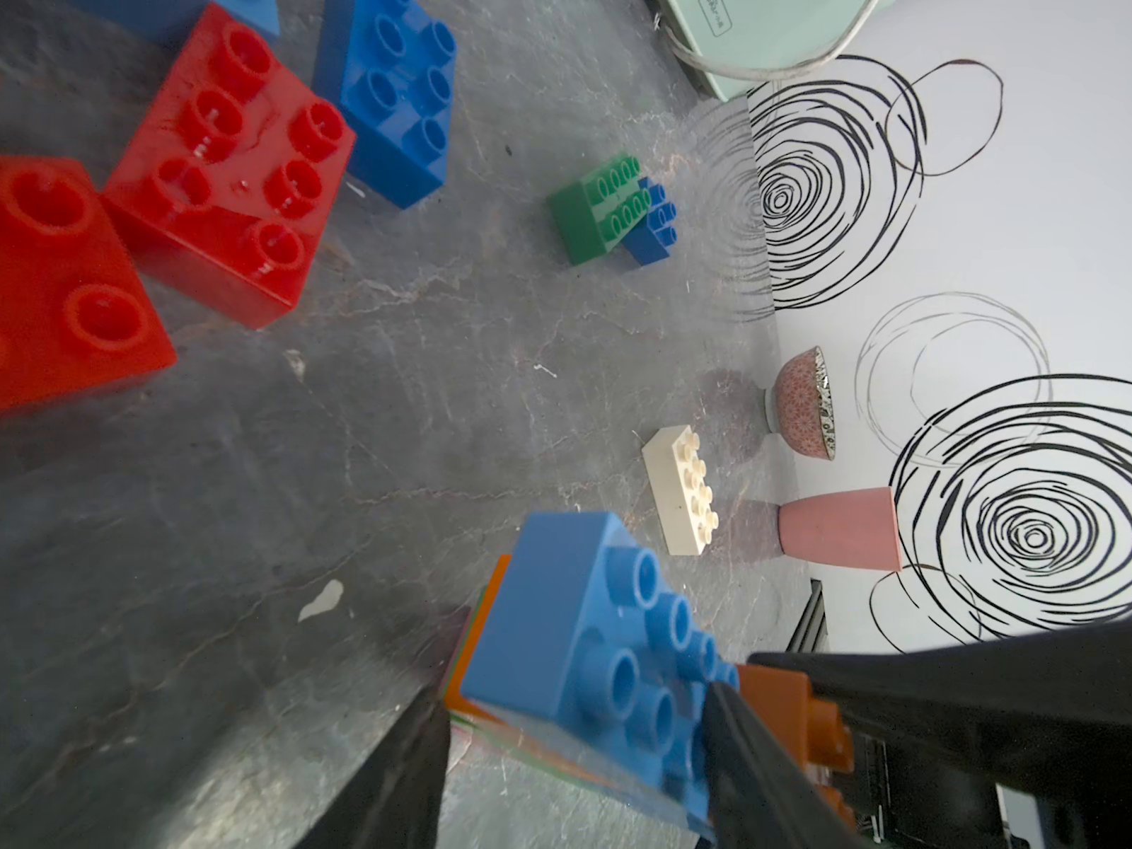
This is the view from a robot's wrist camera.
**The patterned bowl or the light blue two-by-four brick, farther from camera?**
the patterned bowl

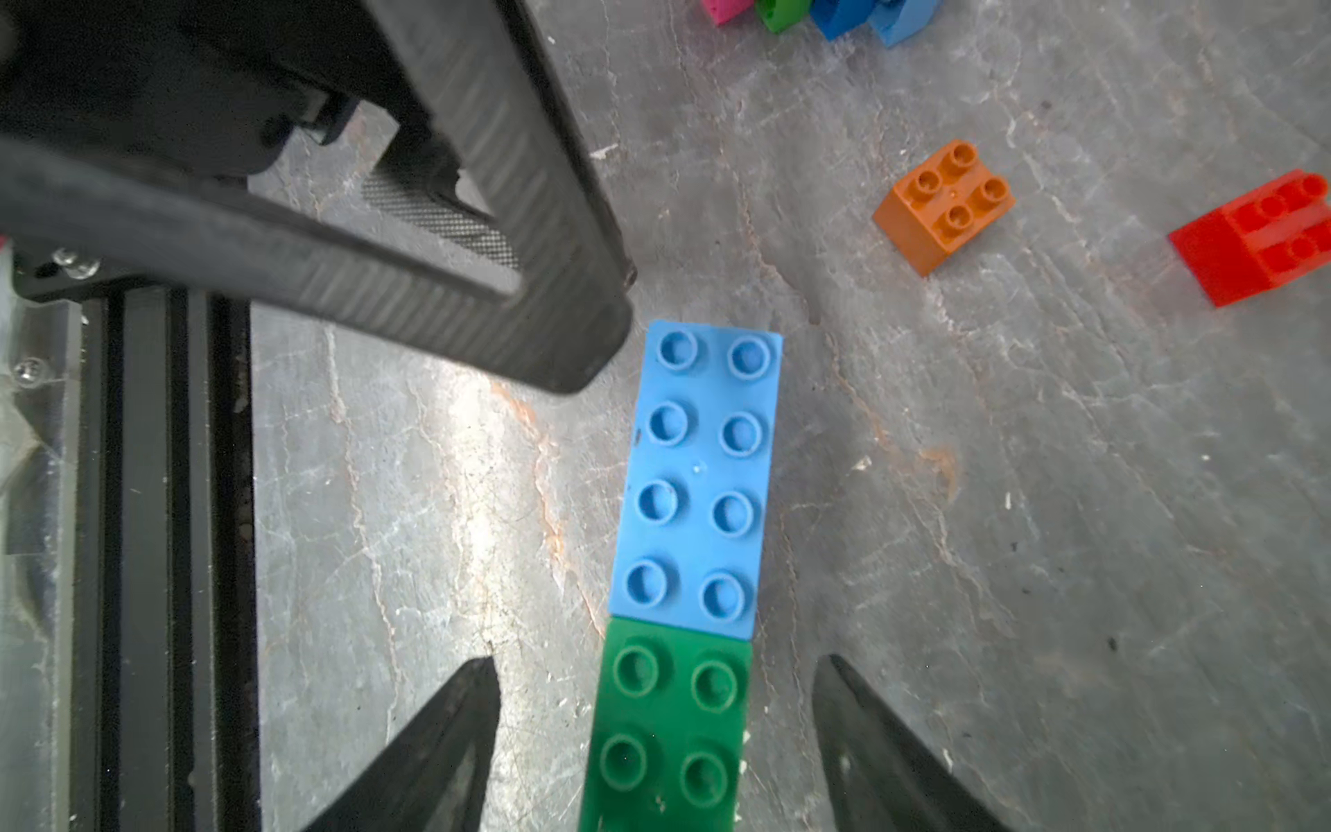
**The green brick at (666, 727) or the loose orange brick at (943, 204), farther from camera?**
the loose orange brick

